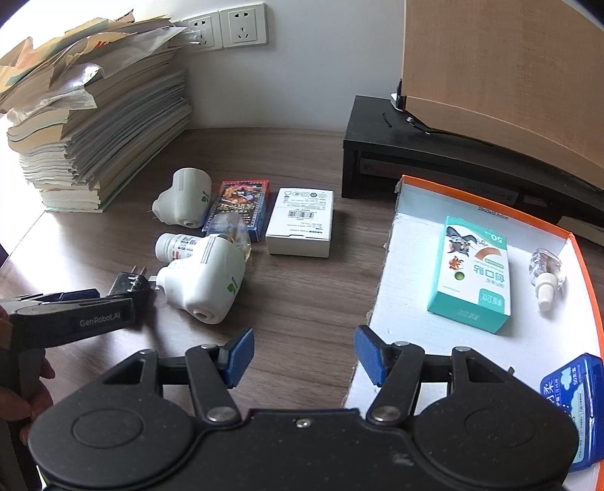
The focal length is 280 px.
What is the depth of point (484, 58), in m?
0.217
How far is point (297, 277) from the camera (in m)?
0.253
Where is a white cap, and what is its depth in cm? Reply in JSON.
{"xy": [544, 295], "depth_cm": 19.5}
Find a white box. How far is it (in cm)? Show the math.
Position in the image: (298, 229)
Edge pixels: (269, 219), (331, 224)
Apparent size = sqrt((331 - 269)^2 + (224 - 219)^2) = 62 px
Actual size: about 5.9 cm
Distance = focal length * actual size / apparent size = 280 * 5.9 / 62 = 26.6 cm
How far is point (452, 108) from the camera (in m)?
0.259
